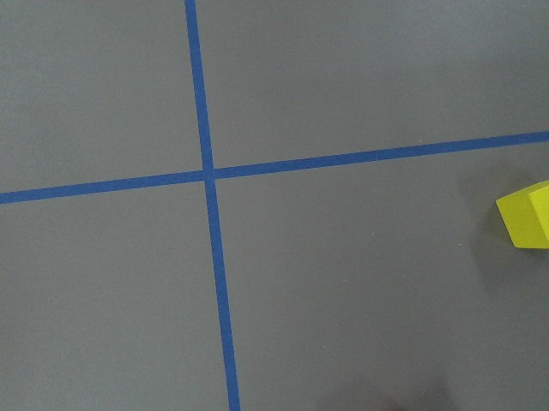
Query: What's the camera's distance to the point at (153, 284)? Roughly is fine.
Result: Roughly 37 cm
Query: What is the true 3D distance from the point at (443, 149) to the point at (405, 328)? Roughly is fine.
Result: Roughly 17 cm
Query: Has the point at (409, 221) got more than 20 cm of space between it and the camera?
Result: Yes
Query: If I'm looking through this camera, how far away is the point at (443, 149)? Roughly is fine.
Result: Roughly 38 cm
Query: The point at (27, 164) is how far from the point at (153, 284)? Roughly is fine.
Result: Roughly 16 cm
Query: distance camera the point at (458, 119)
Roughly is fine.
Result: Roughly 38 cm
